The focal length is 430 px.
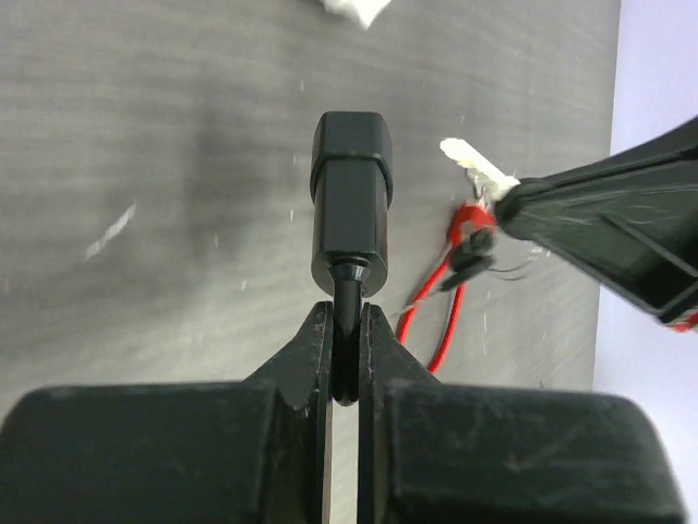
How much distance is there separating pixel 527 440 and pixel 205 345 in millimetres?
174

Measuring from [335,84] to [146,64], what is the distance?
0.098 m

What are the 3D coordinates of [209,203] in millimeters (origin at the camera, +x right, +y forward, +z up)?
(-59, 182, 26)

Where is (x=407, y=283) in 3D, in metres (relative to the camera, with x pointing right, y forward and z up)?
(0.039, 0.288, -0.013)

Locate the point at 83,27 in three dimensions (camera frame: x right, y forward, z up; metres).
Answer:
(-0.090, 0.143, 0.080)

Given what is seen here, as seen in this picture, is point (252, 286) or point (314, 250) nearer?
point (314, 250)

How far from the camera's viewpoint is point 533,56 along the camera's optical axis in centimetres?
39.8

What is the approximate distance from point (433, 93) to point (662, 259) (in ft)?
0.577

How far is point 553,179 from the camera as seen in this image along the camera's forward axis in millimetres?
174

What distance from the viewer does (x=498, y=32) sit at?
34.6 cm

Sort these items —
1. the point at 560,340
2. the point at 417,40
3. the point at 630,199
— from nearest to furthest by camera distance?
the point at 630,199 < the point at 417,40 < the point at 560,340

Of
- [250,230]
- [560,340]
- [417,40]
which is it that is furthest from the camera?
[560,340]

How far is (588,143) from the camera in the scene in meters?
0.536

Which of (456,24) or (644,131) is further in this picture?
(644,131)

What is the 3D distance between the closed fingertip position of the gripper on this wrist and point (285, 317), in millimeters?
74

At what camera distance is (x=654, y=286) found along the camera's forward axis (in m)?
0.182

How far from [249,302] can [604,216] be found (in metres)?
0.156

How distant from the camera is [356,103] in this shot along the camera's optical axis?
0.238 meters

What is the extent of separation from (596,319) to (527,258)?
304mm

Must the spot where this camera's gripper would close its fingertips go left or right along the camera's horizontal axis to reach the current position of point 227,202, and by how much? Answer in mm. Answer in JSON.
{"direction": "left", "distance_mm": 51}

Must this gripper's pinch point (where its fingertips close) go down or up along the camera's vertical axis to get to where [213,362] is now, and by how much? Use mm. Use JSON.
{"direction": "down", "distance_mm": 27}

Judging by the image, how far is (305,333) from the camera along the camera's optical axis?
0.366 ft

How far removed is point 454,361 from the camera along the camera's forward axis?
0.345 meters

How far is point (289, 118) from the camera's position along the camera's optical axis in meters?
0.207

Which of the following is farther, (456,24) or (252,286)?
(456,24)

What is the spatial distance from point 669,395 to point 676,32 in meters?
0.534

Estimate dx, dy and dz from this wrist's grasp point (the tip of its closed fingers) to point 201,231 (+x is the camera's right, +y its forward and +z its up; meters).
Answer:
(-0.060, 0.030, 0.030)
